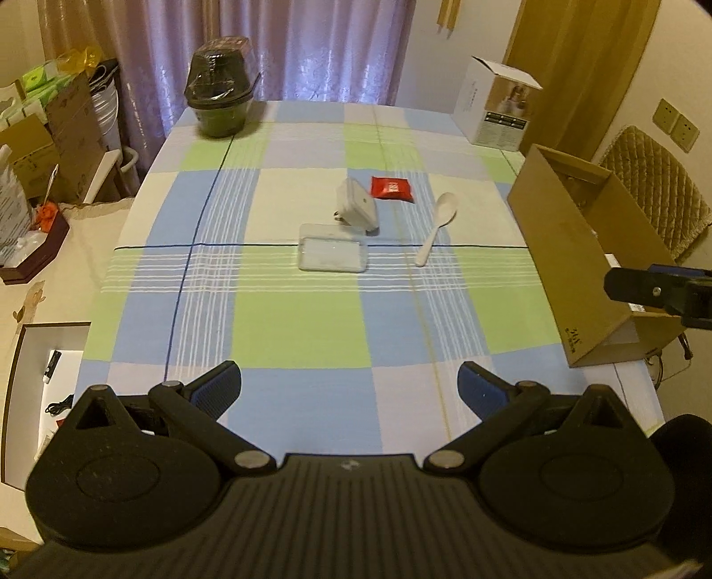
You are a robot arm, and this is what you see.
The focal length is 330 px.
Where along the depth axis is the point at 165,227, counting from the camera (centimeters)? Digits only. 42.5
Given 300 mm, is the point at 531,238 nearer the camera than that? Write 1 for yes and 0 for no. 0
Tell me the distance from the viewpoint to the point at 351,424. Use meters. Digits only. 0.306
